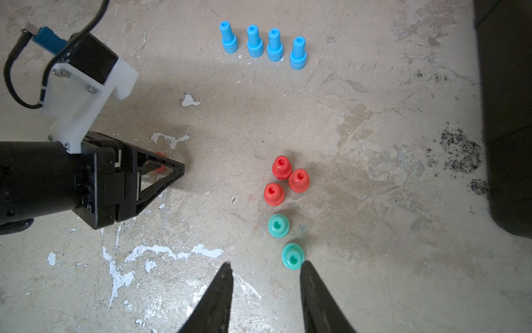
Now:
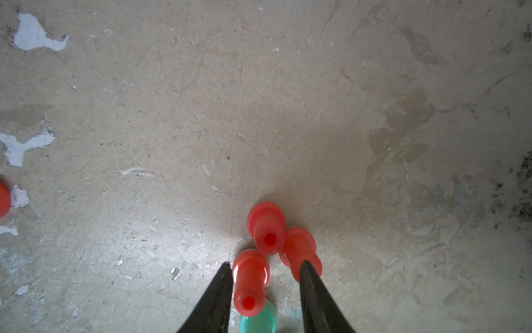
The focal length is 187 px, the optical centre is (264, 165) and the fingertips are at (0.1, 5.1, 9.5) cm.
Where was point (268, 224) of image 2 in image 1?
[283, 169]
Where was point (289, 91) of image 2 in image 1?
[291, 111]
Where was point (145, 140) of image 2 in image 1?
[225, 135]
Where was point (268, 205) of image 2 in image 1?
[282, 159]
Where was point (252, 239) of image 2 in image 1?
[275, 179]
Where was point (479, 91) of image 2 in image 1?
[397, 102]
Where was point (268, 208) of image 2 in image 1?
[283, 160]
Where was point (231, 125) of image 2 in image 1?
[264, 127]
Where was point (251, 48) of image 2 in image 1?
[273, 96]
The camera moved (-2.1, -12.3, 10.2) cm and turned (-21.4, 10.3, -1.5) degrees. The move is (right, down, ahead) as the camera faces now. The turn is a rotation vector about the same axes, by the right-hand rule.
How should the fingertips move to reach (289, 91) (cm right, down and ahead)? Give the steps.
In image 1: (291, 111)
Lens distortion: small
With the camera's turn undone = (291, 111) rotated by (21.4, -10.3, 1.5) degrees = (262, 23)
Parallax in y = 23 - 91 = -68 px
Pixels from centre = 23 - 165 = -142 px
Depth = (focal length * move down - pixels from centre * move ahead) / parallax = (187 * (-12.3) - (-142) * 10.2) / (-68) = (-2300.1 - (-1448.4)) / (-68) = -851.7 / (-68) = 12.5 cm
Right of the camera ≈ 1.7 cm
Down from the camera ≈ -4.6 cm
From the fingertips = (right, down, depth) - fingertips = (1.7, -4.6, 12.5) - (0.1, 5.1, 9.5) = (1.6, -9.7, 3.0) cm
Between the fingers? no
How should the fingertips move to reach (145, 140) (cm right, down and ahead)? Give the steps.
In image 1: (225, 135)
Lens distortion: small
With the camera's turn undone = (225, 135) rotated by (21.4, -10.3, 1.5) degrees = (181, 48)
Parallax in y = 48 - 140 = -92 px
Pixels from centre = 48 - 165 = -117 px
Depth = (focal length * move down - pixels from centre * move ahead) / parallax = (187 * (-12.3) - (-117) * 10.2) / (-92) = (-2300.1 - (-1193.4)) / (-92) = -1106.7 / (-92) = 12.0 cm
Right of the camera = (x - centre x) * depth / focal length = (145 - 264) * 12.0 / 187 = -7.6 cm
Down from the camera = (y - centre y) * depth / focal length = (140 - 165) * 12.0 / 187 = -1.6 cm
From the fingertips = (right, down, depth) - fingertips = (-7.6, -1.6, 12.0) - (0.1, 5.1, 9.5) = (-7.7, -6.7, 2.5) cm
Between the fingers? no
